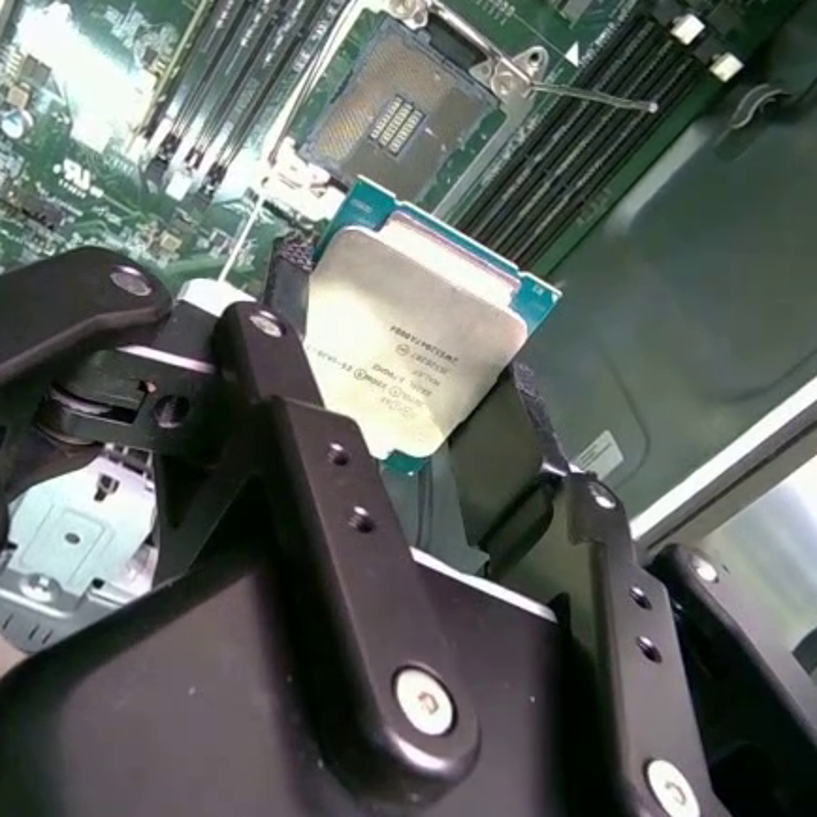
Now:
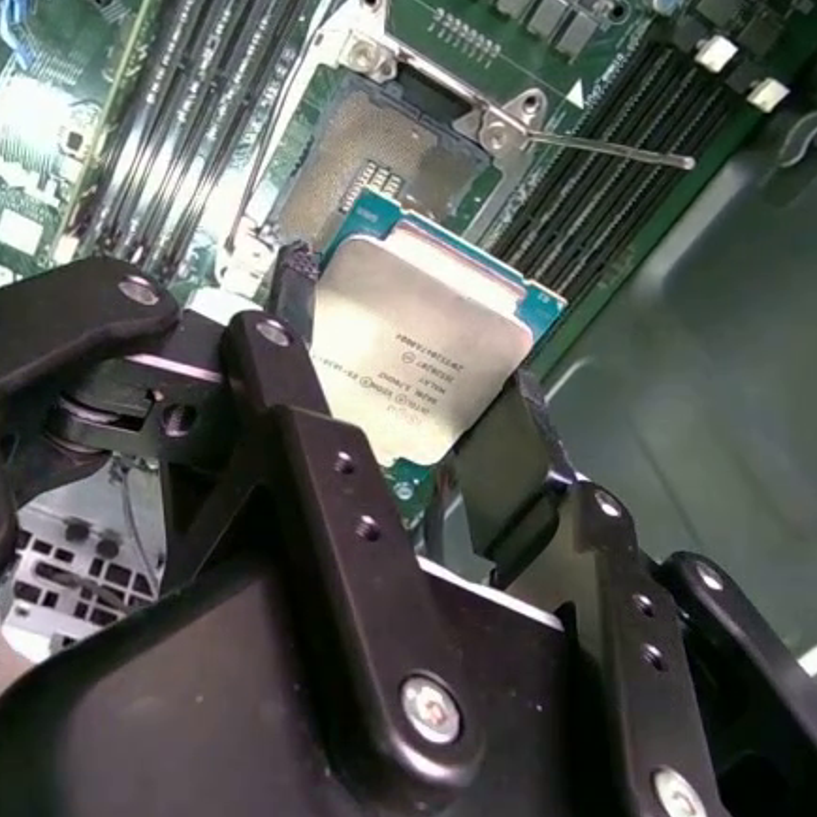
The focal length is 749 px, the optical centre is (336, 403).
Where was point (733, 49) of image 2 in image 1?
[701, 26]
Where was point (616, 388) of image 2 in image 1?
[585, 306]
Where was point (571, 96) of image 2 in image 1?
[568, 56]
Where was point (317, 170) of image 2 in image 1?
[352, 99]
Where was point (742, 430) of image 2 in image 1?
[680, 329]
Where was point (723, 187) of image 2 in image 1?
[687, 144]
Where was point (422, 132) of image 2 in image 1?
[443, 75]
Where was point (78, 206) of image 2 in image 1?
[151, 110]
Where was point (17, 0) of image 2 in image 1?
out of view
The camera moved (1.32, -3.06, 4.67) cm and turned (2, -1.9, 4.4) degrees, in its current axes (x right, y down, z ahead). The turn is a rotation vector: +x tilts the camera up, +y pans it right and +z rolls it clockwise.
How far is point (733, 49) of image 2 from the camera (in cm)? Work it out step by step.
In image 1: (701, 26)
Lens distortion: small
With the camera's turn undone = (701, 26) rotated by (-2, 1.9, -4.4) degrees = (696, 25)
Disparity in x = 696 - 733 = -37 px
Pixels from centre = 696 - 336 = 360 px
Depth = (focal length * move right - pixels from centre * move ahead) / disparity = (749 * 1.32 - 360 * 4.67) / (-37) = (988.68 - 1681.2) / (-37) = -692.52 / (-37) = 18.7 cm
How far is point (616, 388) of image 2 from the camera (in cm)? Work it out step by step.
In image 1: (585, 306)
Lens distortion: small
With the camera's turn undone = (585, 306) rotated by (-2, 1.9, -4.4) degrees = (604, 312)
Disparity in y = 312 - 388 = -76 px
Pixels from centre = 312 - 403 = -91 px
Depth = (focal length * move down - pixels from centre * move ahead) / disparity = (749 * (-3.06) - (-91) * 4.67) / (-76) = (-2291.94 - (-424.97)) / (-76) = -1866.97 / (-76) = 24.6 cm
